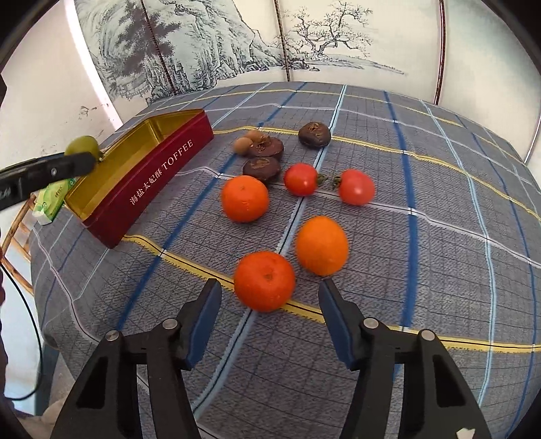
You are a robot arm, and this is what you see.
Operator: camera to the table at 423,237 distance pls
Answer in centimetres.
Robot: 14.6 cm
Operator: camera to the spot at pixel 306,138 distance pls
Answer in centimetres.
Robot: 22.9 cm
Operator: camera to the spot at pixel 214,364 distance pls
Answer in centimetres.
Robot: 11.7 cm
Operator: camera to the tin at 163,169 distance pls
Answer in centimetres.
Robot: 23.3 cm
